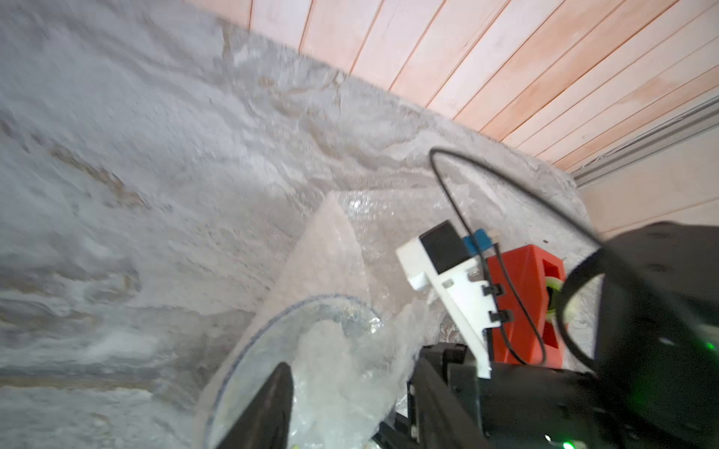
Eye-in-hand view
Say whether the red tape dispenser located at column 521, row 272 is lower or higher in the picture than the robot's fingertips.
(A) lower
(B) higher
(B)

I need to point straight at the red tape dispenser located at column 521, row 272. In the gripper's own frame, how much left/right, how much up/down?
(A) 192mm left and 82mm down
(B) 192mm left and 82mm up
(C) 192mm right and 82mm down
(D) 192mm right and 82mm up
(C)

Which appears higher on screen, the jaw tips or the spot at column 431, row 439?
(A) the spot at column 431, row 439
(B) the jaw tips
(B)

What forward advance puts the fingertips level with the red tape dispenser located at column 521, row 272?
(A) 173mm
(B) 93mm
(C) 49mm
(A)

